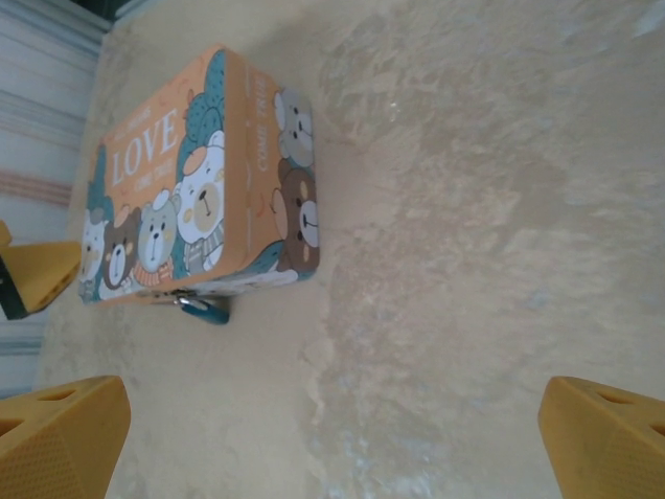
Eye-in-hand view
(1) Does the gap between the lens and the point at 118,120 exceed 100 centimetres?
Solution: No
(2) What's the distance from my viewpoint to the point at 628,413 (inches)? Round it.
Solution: About 3 inches.
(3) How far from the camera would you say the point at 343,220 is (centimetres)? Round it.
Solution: Somewhere near 24 centimetres.
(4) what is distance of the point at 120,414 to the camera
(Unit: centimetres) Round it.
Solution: Around 9 centimetres.
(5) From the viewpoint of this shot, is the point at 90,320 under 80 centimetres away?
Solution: Yes
